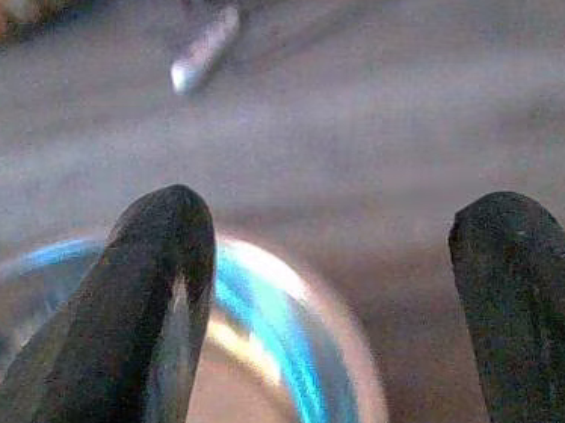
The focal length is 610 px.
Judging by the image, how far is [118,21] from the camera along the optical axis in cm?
38.3

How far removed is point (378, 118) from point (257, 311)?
0.333 feet

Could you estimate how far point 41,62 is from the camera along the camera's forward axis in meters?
0.358

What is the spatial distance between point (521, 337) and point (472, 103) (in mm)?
165

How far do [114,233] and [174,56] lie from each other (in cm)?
24.7

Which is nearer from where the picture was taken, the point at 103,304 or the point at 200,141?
the point at 103,304

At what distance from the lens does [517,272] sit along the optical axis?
77mm

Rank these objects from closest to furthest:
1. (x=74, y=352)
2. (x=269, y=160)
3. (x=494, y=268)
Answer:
(x=74, y=352), (x=494, y=268), (x=269, y=160)

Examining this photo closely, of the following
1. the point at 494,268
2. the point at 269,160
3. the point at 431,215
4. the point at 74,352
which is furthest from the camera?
the point at 269,160

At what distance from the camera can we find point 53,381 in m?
0.060

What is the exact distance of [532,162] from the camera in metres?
0.193

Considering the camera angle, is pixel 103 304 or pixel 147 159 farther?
pixel 147 159

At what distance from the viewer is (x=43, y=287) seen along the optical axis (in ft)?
0.587

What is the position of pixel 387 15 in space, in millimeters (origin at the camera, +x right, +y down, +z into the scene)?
(53, -99, 302)

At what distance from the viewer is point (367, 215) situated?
19.1 cm

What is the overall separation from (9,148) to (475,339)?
249 mm

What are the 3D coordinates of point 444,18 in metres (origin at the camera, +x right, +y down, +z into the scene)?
(0.077, -0.092, 0.285)

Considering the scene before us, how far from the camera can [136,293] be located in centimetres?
6.9

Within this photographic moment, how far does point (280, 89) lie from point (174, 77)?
6.4 centimetres

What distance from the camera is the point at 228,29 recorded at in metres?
0.330

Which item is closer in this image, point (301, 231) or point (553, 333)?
point (553, 333)

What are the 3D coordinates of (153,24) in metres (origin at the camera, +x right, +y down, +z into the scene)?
(-0.078, -0.114, 0.365)

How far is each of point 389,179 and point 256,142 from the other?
6.0 cm
